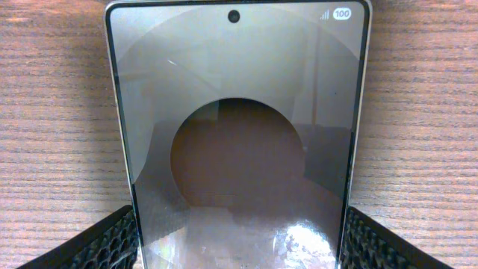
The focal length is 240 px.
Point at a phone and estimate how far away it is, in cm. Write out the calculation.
Pixel: (237, 72)
Opposite edges: (121, 134), (356, 134)
Apparent span = 356 − 121 = 235 px
Actual span ≈ 8.2 cm
Distance = focal length × actual span / apparent span = 240 × 8.2 / 235 = 8.4 cm
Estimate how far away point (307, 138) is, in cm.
8.4
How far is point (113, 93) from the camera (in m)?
0.085
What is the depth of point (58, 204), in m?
0.098
